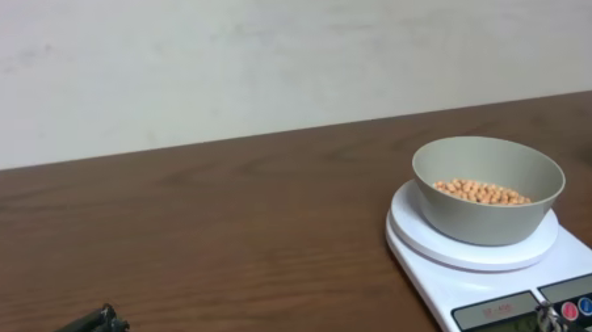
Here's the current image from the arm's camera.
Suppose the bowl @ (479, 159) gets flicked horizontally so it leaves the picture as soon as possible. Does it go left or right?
right
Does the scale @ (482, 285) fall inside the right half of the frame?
yes
